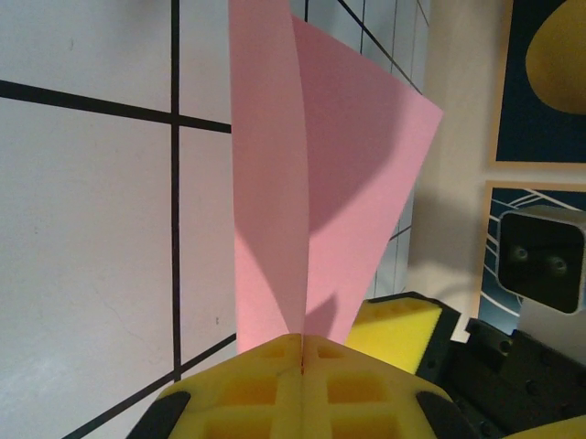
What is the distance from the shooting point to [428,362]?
7.67 inches

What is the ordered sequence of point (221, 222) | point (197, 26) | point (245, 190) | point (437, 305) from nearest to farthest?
1. point (245, 190)
2. point (197, 26)
3. point (221, 222)
4. point (437, 305)

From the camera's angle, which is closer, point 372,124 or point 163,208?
point 372,124

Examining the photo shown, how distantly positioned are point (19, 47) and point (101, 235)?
2.09 inches

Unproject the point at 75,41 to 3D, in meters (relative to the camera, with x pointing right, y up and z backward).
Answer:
(-0.059, 0.049, -0.098)

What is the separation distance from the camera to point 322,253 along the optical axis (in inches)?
4.58

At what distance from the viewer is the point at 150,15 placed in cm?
11.8

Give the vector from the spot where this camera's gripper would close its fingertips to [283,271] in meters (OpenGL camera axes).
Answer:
(-0.004, 0.018, -0.022)

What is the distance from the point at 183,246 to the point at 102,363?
0.05 meters

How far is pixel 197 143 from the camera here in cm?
14.3

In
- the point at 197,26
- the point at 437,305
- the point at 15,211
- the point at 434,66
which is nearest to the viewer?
the point at 15,211

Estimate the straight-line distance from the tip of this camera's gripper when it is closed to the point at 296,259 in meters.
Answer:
0.03

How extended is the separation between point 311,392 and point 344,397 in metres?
0.01

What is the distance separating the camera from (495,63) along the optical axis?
556 mm

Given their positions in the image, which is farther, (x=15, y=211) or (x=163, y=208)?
(x=163, y=208)

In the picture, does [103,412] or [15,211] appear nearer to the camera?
[15,211]

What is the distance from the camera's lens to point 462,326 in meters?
0.62

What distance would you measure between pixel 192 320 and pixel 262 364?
0.09m

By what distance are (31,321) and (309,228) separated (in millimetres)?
81

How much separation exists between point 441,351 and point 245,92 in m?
0.17

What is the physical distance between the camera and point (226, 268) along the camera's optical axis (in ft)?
0.55

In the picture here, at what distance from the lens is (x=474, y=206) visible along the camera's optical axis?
1.939 ft

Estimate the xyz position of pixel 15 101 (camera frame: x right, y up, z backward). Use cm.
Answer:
(-6.7, 2.9, -8.8)

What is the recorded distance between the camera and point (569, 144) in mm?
529

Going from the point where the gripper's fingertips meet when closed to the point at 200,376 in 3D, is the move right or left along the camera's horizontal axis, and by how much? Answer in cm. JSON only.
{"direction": "left", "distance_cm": 1.9}

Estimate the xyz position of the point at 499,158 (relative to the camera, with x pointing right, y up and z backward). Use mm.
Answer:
(329, 100, -569)

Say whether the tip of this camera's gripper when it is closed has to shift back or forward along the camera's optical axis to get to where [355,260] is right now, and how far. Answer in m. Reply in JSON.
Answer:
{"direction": "forward", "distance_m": 0.029}
